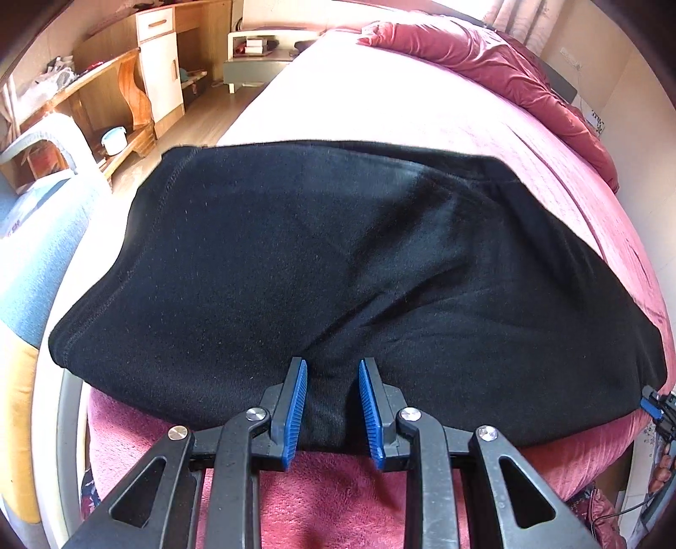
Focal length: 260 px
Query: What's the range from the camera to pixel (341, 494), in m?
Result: ~0.100m.
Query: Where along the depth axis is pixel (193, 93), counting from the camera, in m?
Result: ~1.081m.
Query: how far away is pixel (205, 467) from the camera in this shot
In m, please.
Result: ~0.063m.
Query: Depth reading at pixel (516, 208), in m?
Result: ~0.181m.
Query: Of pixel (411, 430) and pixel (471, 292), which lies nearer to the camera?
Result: Pixel (411, 430).
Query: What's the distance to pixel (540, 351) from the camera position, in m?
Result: ~0.135m.
